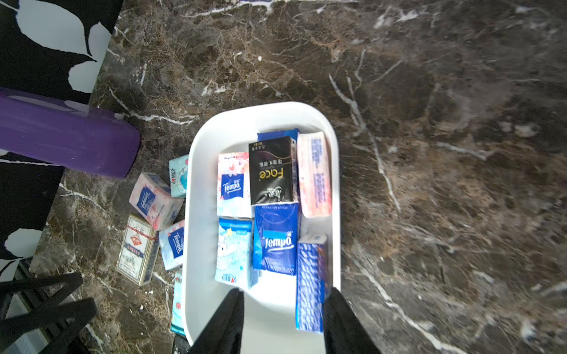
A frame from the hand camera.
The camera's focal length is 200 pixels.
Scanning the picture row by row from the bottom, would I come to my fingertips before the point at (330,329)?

no

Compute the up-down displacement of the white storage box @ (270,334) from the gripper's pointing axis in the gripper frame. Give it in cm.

17 down

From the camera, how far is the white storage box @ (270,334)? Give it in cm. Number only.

24

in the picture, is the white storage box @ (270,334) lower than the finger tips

yes

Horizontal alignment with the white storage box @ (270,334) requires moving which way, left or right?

left

